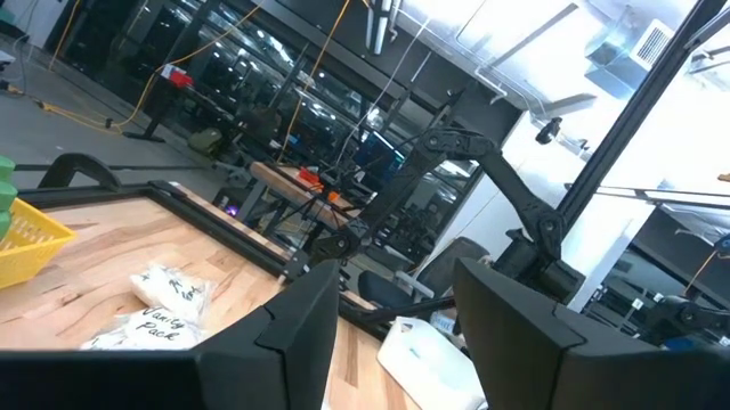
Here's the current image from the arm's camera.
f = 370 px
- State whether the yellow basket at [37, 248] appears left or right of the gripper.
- left
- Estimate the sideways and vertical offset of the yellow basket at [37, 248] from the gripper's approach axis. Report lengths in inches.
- left: 12.1 inches / down: 3.6 inches
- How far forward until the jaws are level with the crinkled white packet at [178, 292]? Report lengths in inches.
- around 10.9 inches
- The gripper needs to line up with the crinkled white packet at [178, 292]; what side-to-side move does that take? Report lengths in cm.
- left: 23.4 centimetres
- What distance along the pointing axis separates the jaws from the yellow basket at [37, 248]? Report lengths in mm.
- around 199 millimetres
